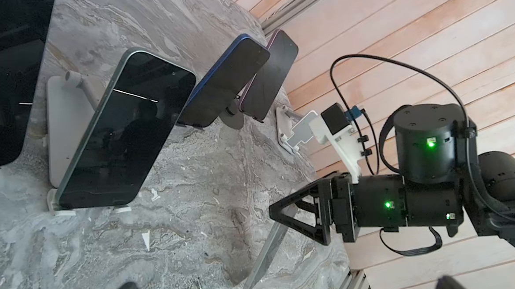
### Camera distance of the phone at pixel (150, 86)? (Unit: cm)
25 centimeters.

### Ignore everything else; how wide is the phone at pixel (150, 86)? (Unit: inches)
3 inches.

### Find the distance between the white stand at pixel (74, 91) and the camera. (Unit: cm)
30 centimeters.

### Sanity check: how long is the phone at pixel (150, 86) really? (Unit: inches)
6 inches.

